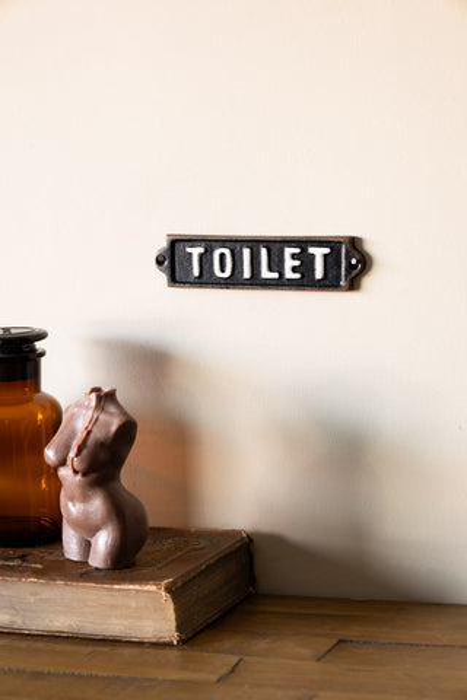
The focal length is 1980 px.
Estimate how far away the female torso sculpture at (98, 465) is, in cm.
146.1
